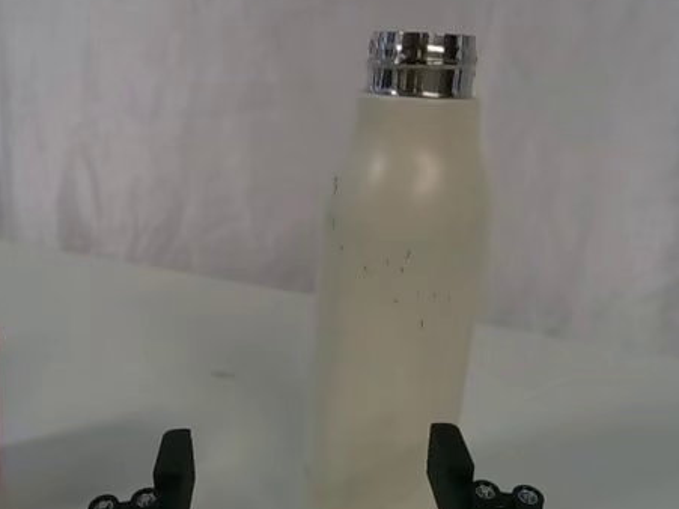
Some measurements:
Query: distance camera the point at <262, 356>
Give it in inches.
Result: 17.2
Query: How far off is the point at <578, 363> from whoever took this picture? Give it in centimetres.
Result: 46.0
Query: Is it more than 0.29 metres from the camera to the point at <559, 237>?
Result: yes
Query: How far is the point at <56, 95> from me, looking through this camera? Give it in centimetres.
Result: 64.2
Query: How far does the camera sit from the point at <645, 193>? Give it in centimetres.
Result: 51.6
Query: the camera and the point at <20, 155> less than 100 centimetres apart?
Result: yes
